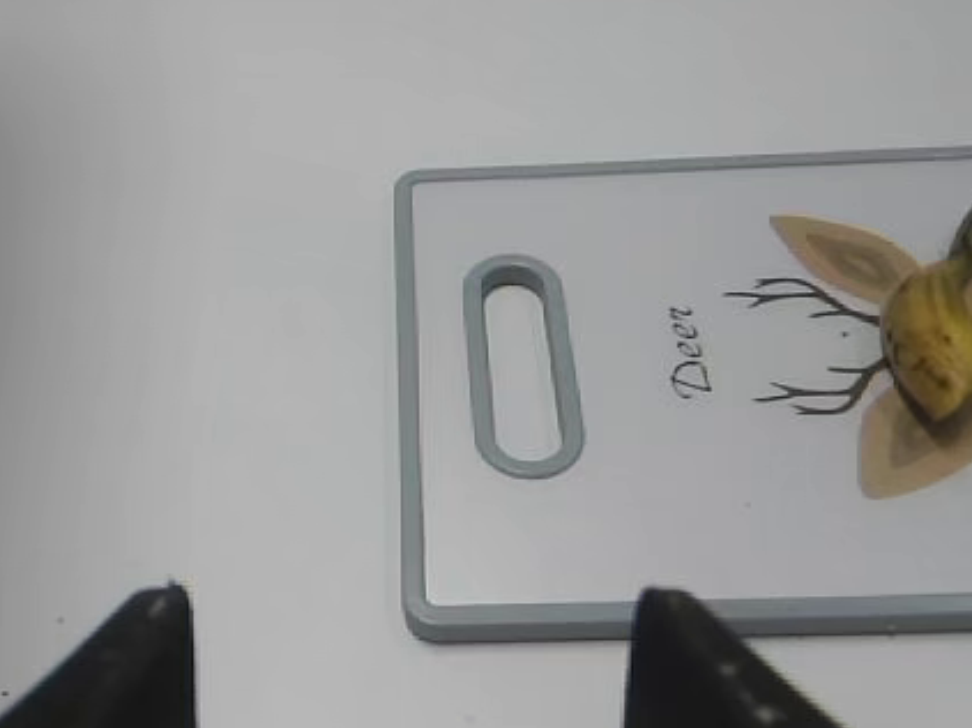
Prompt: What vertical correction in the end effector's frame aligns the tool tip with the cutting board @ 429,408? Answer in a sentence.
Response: The gripper should go 3.6 inches down.

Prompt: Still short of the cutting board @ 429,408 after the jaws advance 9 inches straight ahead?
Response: yes

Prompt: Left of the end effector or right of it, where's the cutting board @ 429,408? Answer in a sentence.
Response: I'd say right.

